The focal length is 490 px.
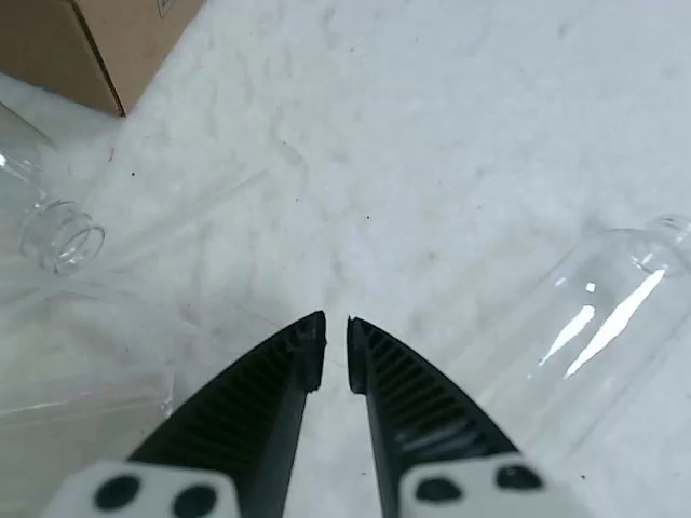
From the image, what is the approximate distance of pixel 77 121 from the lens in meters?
0.17

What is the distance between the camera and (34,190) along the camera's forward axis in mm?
160

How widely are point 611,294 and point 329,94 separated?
5.12 inches

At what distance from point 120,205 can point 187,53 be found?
6.7cm

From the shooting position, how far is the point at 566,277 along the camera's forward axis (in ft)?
0.59

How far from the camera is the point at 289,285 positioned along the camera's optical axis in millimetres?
162

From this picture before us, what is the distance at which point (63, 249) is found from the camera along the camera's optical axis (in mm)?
155

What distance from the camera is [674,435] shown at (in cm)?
16.5

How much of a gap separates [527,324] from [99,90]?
16.4cm

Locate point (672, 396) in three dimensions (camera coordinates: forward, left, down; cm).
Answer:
(16.9, -10.9, 4.8)

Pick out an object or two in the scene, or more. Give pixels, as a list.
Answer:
- topless clear bottle (615,313)

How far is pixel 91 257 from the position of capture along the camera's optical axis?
0.15 metres

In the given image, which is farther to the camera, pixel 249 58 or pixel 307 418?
pixel 249 58

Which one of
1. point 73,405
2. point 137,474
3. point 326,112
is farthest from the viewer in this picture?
point 326,112

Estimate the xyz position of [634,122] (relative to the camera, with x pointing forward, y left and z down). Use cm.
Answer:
(21.0, -11.9, -5.9)

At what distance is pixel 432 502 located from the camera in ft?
0.23

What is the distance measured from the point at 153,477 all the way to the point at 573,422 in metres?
0.14

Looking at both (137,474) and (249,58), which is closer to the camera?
(137,474)
